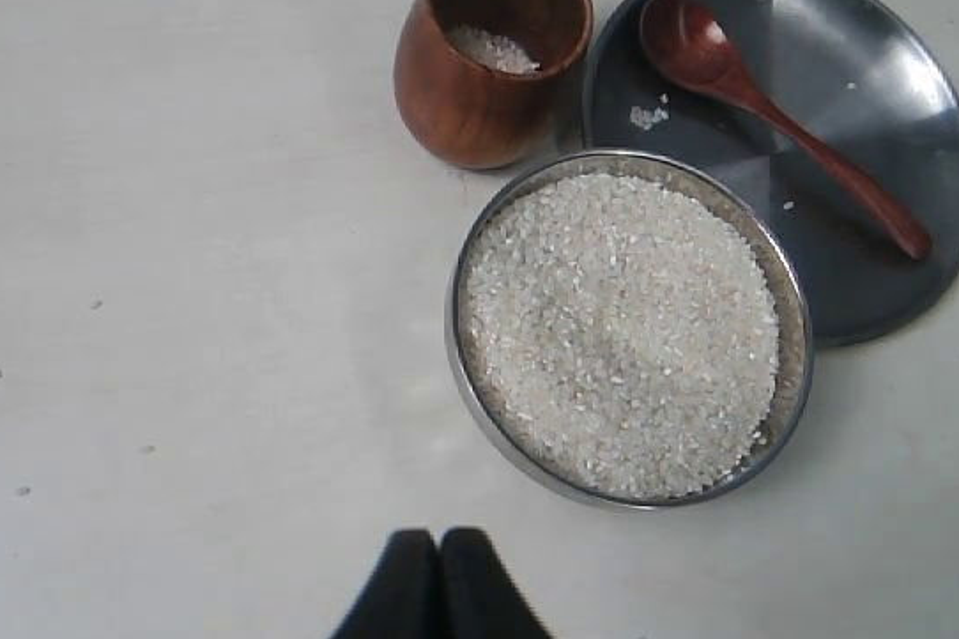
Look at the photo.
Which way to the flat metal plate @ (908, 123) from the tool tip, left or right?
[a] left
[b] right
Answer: b
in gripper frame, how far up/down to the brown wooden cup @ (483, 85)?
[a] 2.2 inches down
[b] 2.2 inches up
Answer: b
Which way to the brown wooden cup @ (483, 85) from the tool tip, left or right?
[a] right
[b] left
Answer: a
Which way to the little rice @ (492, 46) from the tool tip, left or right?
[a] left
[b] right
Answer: b
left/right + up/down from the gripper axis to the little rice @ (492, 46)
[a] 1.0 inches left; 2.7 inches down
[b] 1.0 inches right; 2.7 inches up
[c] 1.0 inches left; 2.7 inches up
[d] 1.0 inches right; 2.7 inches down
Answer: b
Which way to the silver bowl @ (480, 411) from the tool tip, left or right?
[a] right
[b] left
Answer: a
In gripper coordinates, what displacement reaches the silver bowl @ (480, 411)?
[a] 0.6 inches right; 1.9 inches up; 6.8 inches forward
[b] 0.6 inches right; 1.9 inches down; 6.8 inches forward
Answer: b
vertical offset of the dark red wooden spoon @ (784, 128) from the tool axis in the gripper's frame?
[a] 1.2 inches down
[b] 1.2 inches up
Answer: b
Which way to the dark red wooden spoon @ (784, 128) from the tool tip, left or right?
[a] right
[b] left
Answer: a
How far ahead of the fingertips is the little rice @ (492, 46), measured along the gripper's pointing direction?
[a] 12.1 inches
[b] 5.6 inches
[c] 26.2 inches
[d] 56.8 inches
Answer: a
